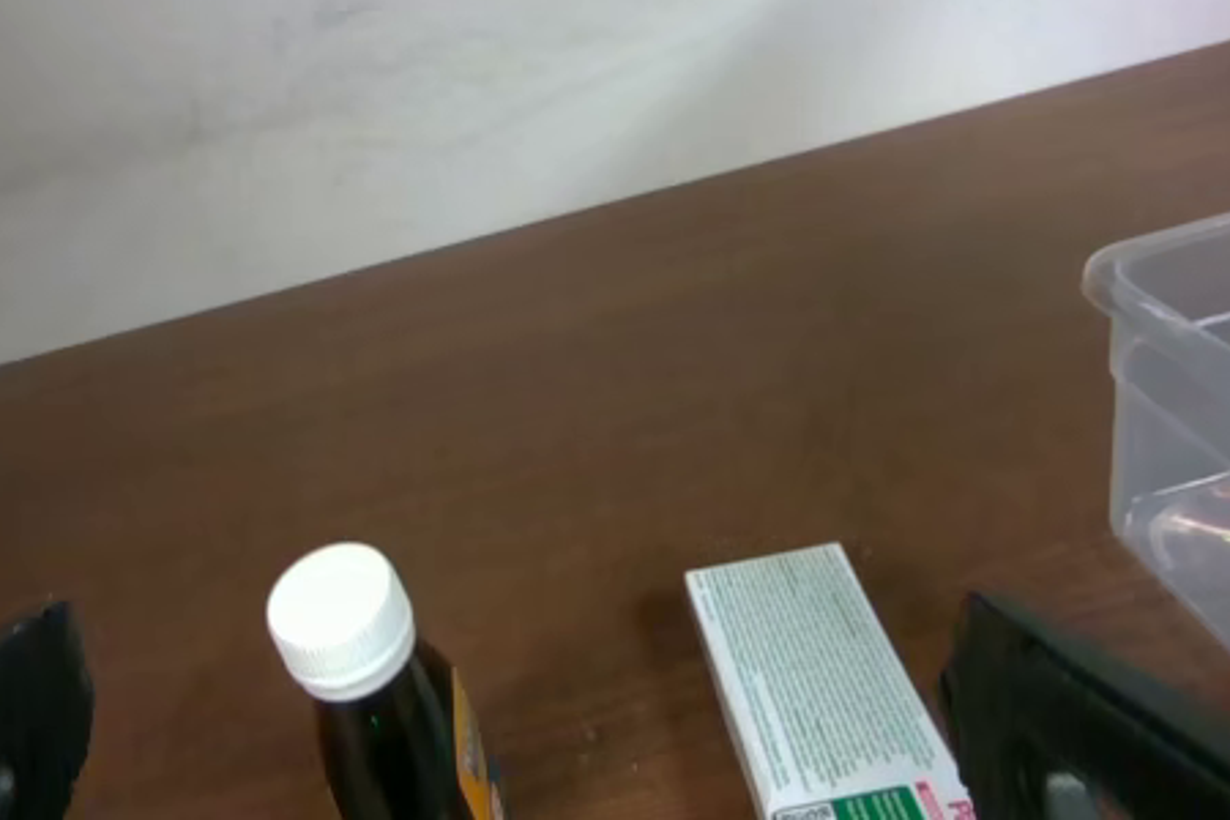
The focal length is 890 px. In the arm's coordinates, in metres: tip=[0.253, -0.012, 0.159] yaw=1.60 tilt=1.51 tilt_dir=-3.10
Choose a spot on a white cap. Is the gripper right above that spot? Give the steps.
White cap: pixel (337, 602)
Where the gripper would land: below the image
Offset right in the image ≈ -0.047 m
Offset up in the image ≈ 0.058 m
Image right, in the arm's axes = (cos(yaw), sin(yaw)) = (cos(1.60), sin(1.60)) = (-0.029, 1.000)
Image up, in the arm's axes = (-sin(yaw), cos(yaw)) = (-1.000, -0.029)
Move = offset right × image right + offset up × image up = -0.047 × (-0.029, 1.000) + 0.058 × (-1.000, -0.029) = (-0.057, -0.049) m
Target = tip + move = (0.253, -0.012) + (-0.057, -0.049) = (0.196, -0.061) m
Distance to move = √((-0.057)² + (-0.049)²) = 0.075 m
Lined up (within 0.02 m)? 0.075 ≥ 0.02, so no
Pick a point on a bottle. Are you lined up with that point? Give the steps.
Bottle: pixel (397, 733)
Where the gripper would land: below the image
Offset right in the image ≈ -0.045 m
Offset up in the image ≈ 0.051 m
Image right, in the arm's axes = (cos(yaw), sin(yaw)) = (cos(1.60), sin(1.60)) = (-0.029, 1.000)
Image up, in the arm's axes = (-sin(yaw), cos(yaw)) = (-1.000, -0.029)
Move = offset right × image right + offset up × image up = -0.045 × (-0.029, 1.000) + 0.051 × (-1.000, -0.029) = (-0.050, -0.046) m
Target = tip + move = (0.253, -0.012) + (-0.050, -0.046) = (0.203, -0.058) m
Distance to move = √((-0.050)² + (-0.046)²) = 0.068 m
Lined up (within 0.02 m)? 0.068 ≥ 0.02, so no
